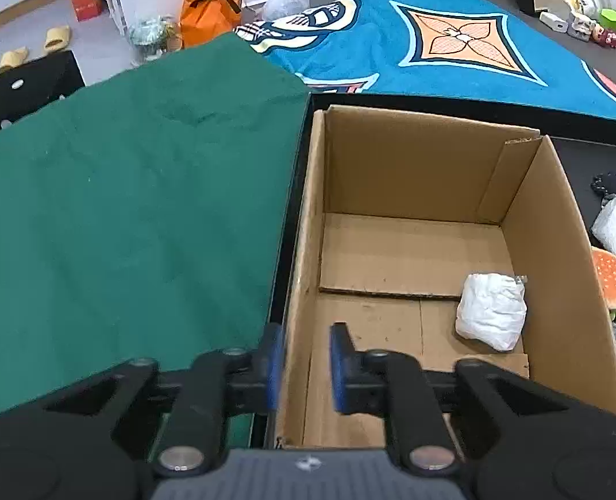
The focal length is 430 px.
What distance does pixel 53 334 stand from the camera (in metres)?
0.272

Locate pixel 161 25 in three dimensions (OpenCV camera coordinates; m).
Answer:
(-0.440, -0.669, 1.104)

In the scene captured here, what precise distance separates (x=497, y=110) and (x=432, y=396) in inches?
13.80

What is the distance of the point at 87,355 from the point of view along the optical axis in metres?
0.264

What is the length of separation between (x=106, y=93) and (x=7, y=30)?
6.594ft

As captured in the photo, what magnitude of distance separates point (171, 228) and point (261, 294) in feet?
0.310

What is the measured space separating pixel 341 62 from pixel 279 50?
0.252 ft

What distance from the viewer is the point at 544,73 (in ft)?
1.438

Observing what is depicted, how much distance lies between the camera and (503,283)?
0.756 feet

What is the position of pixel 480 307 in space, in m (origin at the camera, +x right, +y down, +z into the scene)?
(0.100, 0.034, 0.234)

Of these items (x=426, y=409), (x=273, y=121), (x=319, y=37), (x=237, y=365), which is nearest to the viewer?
(x=426, y=409)

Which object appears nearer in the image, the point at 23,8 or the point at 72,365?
the point at 72,365

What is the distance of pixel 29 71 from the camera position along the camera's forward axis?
891 millimetres

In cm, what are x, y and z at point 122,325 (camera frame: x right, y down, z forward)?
(-13.0, 5.4, 27.8)

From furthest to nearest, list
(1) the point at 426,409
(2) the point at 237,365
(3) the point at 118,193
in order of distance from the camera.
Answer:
(3) the point at 118,193 > (2) the point at 237,365 > (1) the point at 426,409

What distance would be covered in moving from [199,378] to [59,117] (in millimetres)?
451

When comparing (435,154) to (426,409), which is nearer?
(426,409)

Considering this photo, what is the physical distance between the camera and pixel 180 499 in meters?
0.051

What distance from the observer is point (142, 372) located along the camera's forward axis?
0.090 metres

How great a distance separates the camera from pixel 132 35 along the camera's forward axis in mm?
1101

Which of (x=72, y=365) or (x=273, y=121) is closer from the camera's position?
(x=72, y=365)

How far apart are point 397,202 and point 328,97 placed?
13.6cm

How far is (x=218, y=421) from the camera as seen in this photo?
0.072 meters
